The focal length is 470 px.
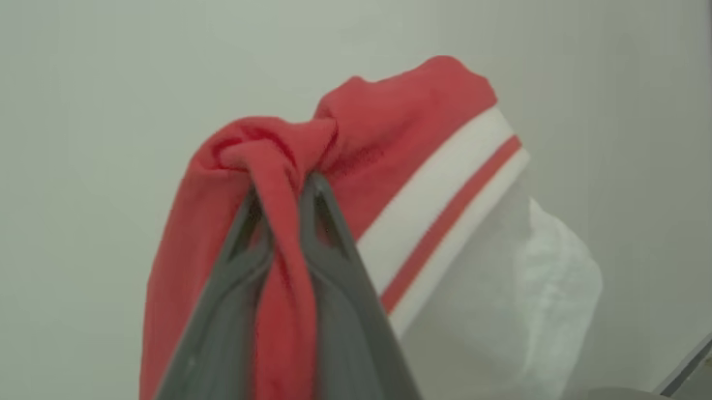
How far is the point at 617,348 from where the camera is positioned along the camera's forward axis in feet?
3.02

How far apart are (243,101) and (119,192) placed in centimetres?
15.0

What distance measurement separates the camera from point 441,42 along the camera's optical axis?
595 millimetres

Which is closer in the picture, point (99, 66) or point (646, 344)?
point (99, 66)

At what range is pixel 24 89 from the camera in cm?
34.4

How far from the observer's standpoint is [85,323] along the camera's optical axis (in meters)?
0.40

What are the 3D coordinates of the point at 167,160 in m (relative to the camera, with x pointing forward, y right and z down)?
(0.423, -0.178, -0.037)

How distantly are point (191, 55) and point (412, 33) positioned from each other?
0.28 m

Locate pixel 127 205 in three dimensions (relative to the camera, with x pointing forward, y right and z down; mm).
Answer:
(412, -213, 6)

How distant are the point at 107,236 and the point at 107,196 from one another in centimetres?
3.8

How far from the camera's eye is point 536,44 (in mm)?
708

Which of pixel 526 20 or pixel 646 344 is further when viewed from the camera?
pixel 646 344

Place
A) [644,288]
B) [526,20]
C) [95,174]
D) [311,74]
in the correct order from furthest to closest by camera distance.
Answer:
[644,288] > [526,20] > [311,74] > [95,174]

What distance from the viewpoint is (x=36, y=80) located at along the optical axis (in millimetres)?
348

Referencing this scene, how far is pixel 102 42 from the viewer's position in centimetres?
37.3

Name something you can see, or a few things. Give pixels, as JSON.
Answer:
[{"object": "red-and-white garment", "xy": [403, 131]}]

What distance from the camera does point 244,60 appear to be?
1.480 ft

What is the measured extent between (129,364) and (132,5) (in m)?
0.34
